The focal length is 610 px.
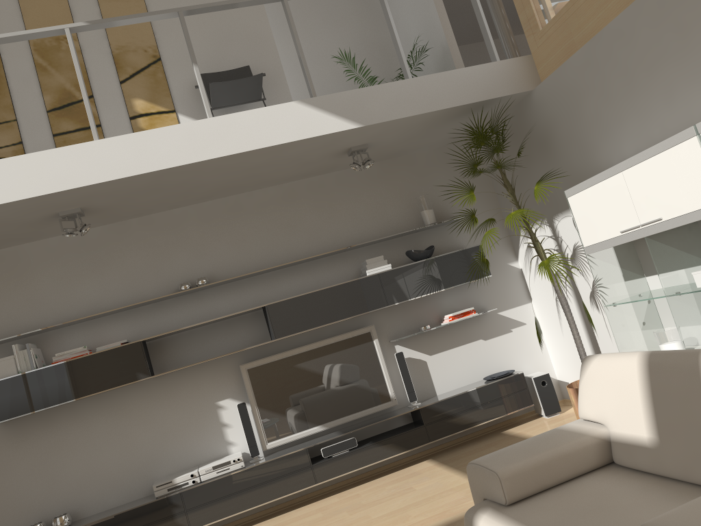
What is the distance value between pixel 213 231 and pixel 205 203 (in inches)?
10.6

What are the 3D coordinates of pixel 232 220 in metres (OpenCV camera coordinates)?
(-1.05, -0.37, 5.38)

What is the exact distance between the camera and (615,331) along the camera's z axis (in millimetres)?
4185

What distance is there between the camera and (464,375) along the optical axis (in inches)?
221

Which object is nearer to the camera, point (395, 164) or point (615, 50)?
point (615, 50)

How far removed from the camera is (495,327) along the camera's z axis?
18.8ft

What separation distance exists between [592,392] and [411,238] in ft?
10.6

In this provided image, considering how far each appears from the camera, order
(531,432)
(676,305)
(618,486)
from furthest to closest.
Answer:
(531,432), (676,305), (618,486)

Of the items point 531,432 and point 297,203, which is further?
point 297,203

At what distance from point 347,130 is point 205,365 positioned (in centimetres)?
228

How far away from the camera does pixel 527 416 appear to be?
566cm

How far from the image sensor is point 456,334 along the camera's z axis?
5649mm

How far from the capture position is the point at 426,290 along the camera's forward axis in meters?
5.34

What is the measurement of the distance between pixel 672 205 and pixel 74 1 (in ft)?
16.8

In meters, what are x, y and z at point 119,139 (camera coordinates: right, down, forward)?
(-1.60, -0.85, 4.20)

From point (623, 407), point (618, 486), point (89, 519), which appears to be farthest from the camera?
point (89, 519)

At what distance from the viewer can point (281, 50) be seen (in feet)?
22.8

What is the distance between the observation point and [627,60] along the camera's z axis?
3959 mm

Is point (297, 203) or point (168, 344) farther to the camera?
point (297, 203)

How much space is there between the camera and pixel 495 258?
5.87 m

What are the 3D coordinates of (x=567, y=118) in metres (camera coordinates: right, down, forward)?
(1.67, -1.11, 4.67)

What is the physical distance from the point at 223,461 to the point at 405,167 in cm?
309

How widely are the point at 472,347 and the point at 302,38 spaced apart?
4024 millimetres
